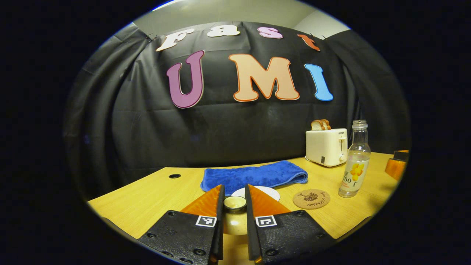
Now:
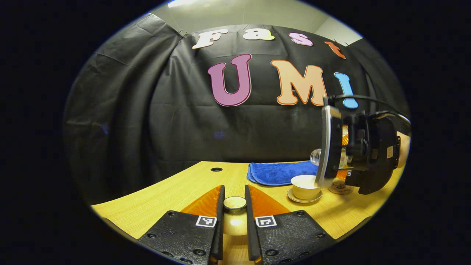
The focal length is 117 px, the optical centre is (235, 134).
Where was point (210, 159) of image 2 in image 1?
[173, 164]
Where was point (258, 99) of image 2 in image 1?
[214, 97]
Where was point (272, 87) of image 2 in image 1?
[229, 83]
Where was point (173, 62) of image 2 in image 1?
[136, 66]
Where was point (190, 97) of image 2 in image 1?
[149, 101]
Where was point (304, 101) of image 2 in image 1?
[267, 96]
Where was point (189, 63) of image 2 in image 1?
[151, 67]
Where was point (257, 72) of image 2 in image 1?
[213, 69]
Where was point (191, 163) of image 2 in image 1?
[154, 170]
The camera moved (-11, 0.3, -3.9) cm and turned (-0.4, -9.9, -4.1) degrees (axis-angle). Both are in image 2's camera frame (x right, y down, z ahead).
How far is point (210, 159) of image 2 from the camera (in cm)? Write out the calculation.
Same point in image 1: (173, 164)
Lens distortion: too large to triangulate
Depth ~ 65.5 cm
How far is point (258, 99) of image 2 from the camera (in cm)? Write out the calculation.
Same point in image 1: (214, 97)
Lens distortion: too large to triangulate
Depth ~ 56.9 cm
